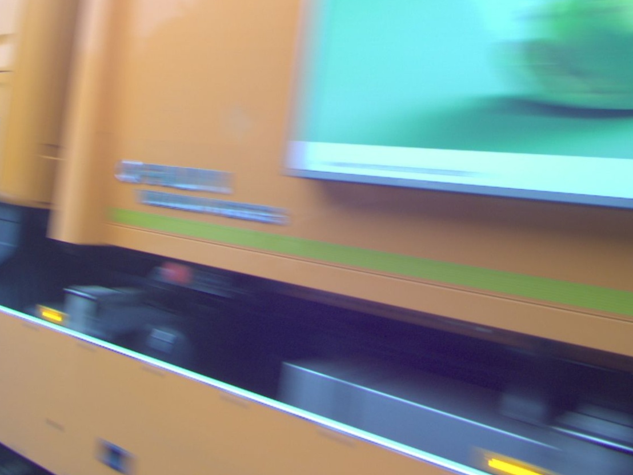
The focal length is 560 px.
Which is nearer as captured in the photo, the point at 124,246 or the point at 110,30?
the point at 110,30

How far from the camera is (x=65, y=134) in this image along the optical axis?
2157mm

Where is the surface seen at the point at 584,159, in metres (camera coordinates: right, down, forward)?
(0.55, -0.15, 1.15)

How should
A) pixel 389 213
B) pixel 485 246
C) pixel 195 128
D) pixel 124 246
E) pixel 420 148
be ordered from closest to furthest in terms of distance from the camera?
1. pixel 389 213
2. pixel 485 246
3. pixel 420 148
4. pixel 195 128
5. pixel 124 246

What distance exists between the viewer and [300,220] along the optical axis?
1513 mm

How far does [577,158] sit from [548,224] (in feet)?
0.46

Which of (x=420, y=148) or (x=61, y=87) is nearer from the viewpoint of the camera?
(x=420, y=148)

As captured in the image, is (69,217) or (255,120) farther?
(69,217)

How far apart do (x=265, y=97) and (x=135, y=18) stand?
97cm

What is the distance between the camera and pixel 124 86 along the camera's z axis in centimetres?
224

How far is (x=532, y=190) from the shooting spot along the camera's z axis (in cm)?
121

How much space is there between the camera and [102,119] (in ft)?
7.17

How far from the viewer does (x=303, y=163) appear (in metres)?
1.43

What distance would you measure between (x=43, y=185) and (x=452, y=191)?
53.7 inches

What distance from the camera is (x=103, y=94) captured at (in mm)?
2194

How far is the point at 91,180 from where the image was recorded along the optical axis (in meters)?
2.20

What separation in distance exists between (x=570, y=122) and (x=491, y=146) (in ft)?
0.78

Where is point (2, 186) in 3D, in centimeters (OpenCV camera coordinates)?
(-123, -19, 224)

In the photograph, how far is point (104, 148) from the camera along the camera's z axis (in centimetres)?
222

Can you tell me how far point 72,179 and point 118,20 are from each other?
618mm

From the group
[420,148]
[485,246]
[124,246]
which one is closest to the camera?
[485,246]

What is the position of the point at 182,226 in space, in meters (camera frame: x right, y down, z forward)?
(-0.43, -0.03, 1.83)

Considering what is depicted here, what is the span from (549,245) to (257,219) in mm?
844
